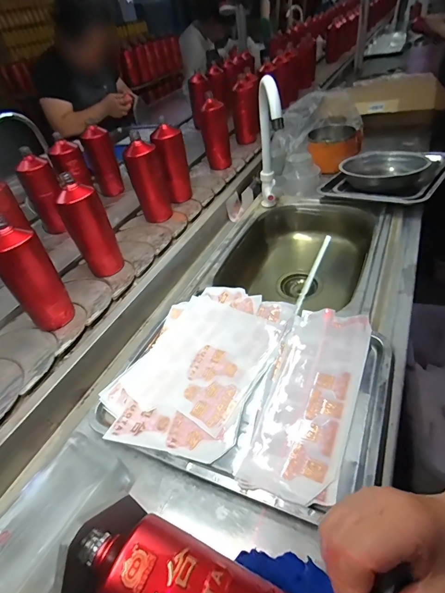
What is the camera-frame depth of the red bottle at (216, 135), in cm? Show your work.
Opposite edges: (209, 91), (219, 170)
True size across the view ≈ 25.3 cm
Apparent size = √((219 - 209)² + (170 - 91)²) = 80 px
Focal length ≈ 350 px
Depth = focal length · true size / apparent size = 350 · 25.3 / 80 = 110.7 cm
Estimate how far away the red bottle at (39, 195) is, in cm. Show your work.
Opposite edges: (21, 147), (64, 232)
True size across the view ≈ 24.7 cm
Apparent size = √((64 - 21)² + (232 - 147)²) = 95 px
Depth = focal length · true size / apparent size = 350 · 24.7 / 95 = 91.0 cm
